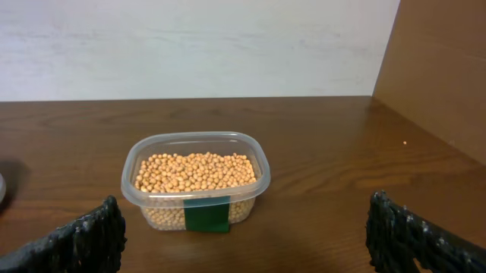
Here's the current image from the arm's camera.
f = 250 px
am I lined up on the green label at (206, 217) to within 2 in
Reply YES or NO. NO
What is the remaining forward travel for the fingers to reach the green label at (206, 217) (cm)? 12.8 cm
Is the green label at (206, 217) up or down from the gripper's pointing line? down
